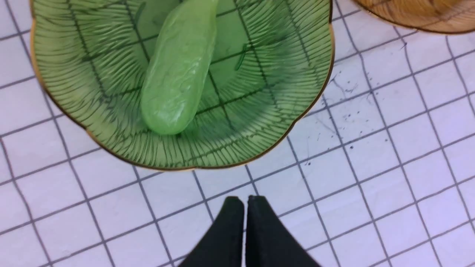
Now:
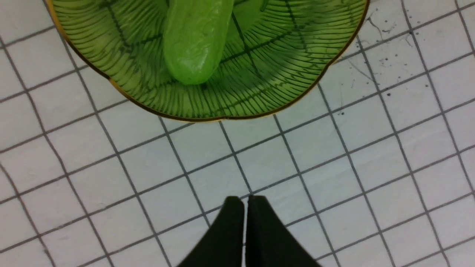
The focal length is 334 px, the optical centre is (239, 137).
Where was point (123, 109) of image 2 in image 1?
[96, 156]
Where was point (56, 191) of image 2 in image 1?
[20, 238]
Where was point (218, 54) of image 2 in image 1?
[193, 107]
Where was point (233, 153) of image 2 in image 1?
[205, 200]
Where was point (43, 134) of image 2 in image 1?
[12, 180]
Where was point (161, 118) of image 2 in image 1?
[134, 167]
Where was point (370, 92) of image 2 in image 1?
[335, 144]
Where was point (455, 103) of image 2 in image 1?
[412, 156]
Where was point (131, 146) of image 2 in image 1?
[102, 192]
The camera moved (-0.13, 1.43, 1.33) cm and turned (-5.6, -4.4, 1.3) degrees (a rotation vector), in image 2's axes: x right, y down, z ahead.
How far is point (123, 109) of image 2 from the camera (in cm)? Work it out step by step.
Same point in image 1: (96, 156)
Lens distortion: small
Without the rotation = (96, 156) rotated by (5.6, 4.4, -1.3) degrees = (126, 126)
Shift in y = 126 - 109 = 17 px
Pixels from centre = 126 - 137 = -11 px
Depth = (focal length × move down - pixels from centre × move ahead) / shift = (334 × 1.43 - (-11) × 1.33) / 17 = (477.62 - (-14.63)) / 17 = 492.25 / 17 = 29.0 cm
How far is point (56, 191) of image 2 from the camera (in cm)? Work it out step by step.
Same point in image 1: (20, 238)
Lens distortion: small
Without the rotation = (20, 238) rotated by (5.6, 4.4, -1.3) degrees = (61, 204)
Shift in y = 204 - 191 = 13 px
Pixels from centre = 204 - 137 = 67 px
Depth = (focal length × move down - pixels from centre × move ahead) / shift = (334 × 1.43 - 67 × 1.33) / 13 = (477.62 - 89.11) / 13 = 388.51 / 13 = 29.9 cm
